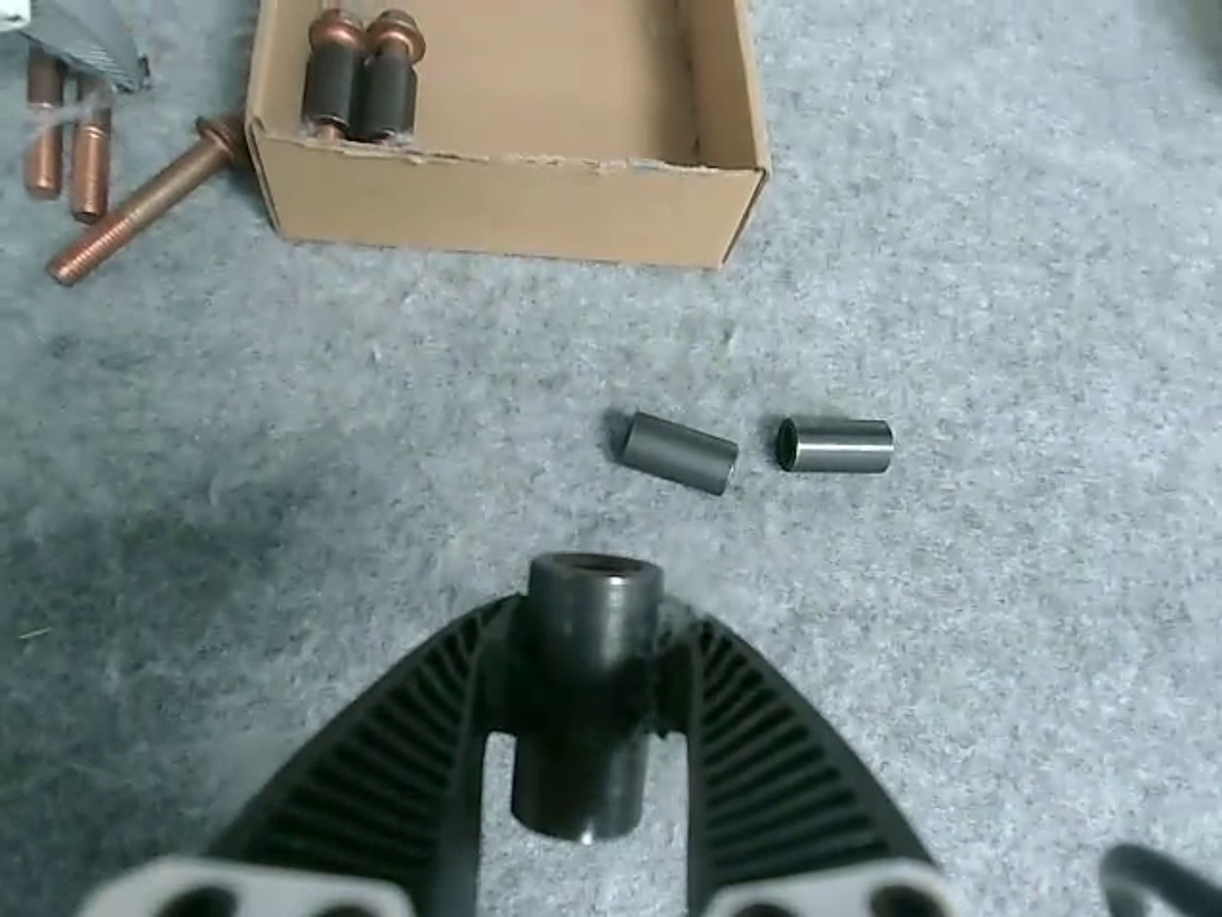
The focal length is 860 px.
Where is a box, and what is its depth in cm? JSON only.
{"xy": [506, 182], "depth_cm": 26.0}
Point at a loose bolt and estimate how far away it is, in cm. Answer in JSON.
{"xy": [144, 191], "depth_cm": 26.7}
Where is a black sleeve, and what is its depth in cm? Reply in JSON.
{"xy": [594, 717], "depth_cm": 10.7}
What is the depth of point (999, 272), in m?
0.344
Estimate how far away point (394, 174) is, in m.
0.255
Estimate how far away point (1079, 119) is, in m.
0.397
